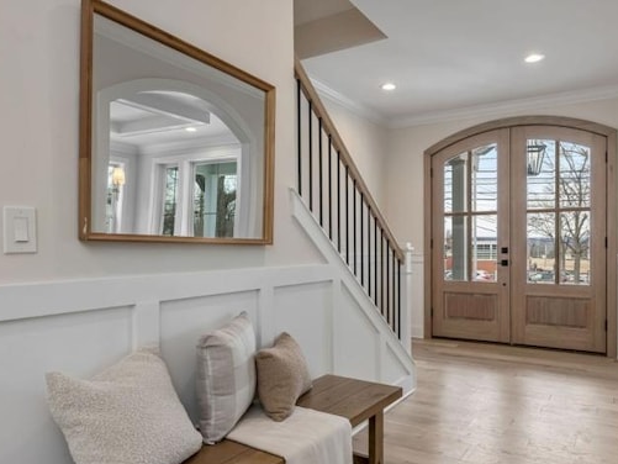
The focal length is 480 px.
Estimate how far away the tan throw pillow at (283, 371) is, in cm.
189.6
